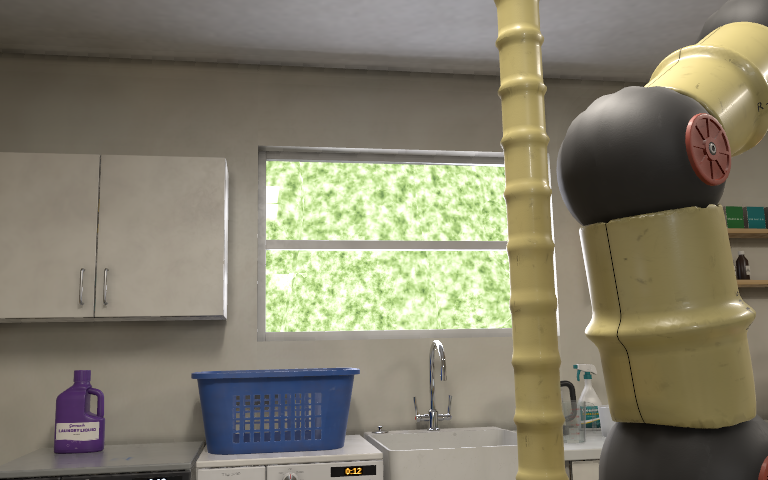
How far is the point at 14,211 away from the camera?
255.4 centimetres

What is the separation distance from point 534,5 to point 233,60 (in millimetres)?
2486

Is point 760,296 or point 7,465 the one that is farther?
point 760,296

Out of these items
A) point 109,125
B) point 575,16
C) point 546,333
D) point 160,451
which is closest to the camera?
point 546,333

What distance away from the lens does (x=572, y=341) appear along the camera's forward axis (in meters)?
3.13

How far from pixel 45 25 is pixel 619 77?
2.44 metres

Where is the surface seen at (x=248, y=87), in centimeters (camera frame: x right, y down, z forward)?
(-57.8, -65.1, 305.9)

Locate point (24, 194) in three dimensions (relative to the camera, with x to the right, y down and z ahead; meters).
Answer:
(-1.287, -0.163, 2.568)

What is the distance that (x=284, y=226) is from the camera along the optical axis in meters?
4.98

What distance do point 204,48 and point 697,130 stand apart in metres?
2.71

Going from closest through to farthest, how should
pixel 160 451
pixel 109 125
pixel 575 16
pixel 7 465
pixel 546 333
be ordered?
pixel 546 333
pixel 7 465
pixel 160 451
pixel 575 16
pixel 109 125

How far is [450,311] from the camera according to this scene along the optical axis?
17.151ft

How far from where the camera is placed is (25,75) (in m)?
2.91

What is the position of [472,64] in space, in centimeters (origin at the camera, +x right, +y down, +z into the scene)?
(38.7, -76.7, 313.5)

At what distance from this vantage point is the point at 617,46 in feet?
9.78

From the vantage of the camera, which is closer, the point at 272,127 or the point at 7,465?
the point at 7,465

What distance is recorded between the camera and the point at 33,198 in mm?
2572

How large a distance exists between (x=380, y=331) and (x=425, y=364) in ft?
0.79

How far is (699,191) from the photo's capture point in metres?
0.46

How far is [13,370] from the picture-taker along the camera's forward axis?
272.9cm

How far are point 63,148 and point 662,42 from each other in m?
2.48

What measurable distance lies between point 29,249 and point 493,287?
3.37 m

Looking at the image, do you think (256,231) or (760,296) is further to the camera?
(760,296)
